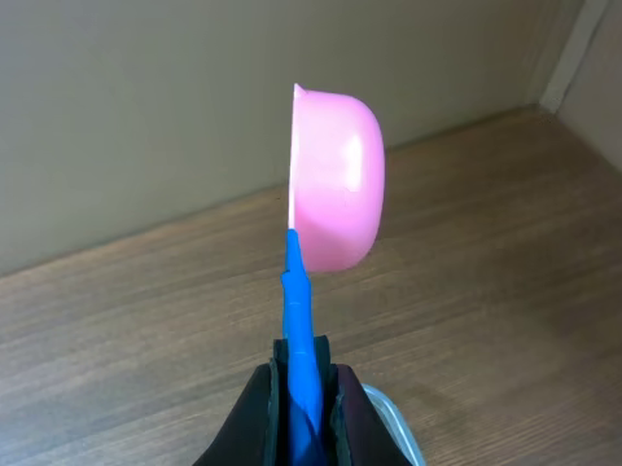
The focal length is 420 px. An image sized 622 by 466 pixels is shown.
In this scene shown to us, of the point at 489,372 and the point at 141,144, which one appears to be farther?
the point at 141,144

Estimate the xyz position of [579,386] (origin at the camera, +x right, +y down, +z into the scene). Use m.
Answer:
(0.249, 0.142, 0.388)

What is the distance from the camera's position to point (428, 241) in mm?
496

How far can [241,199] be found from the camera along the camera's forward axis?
1.833ft

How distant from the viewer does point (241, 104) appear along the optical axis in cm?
45.5

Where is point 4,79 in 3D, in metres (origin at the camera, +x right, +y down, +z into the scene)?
(-0.264, -0.132, 0.355)

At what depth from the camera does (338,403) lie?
0.244 feet

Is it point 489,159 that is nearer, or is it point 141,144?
point 141,144

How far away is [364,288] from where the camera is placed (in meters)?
0.466

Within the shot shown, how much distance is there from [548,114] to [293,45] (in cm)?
40.8

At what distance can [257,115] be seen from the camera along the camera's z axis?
18.68 inches

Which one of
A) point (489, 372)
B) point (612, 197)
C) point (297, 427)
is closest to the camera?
point (297, 427)

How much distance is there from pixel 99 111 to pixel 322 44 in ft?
0.768

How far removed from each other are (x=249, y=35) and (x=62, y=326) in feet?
1.228

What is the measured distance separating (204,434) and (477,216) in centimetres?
38.7

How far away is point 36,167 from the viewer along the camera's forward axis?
1.401 ft

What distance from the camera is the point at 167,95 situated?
1.373ft

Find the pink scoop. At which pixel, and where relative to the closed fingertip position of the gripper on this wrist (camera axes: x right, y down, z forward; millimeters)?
(337, 181), offset (10, -52, 47)
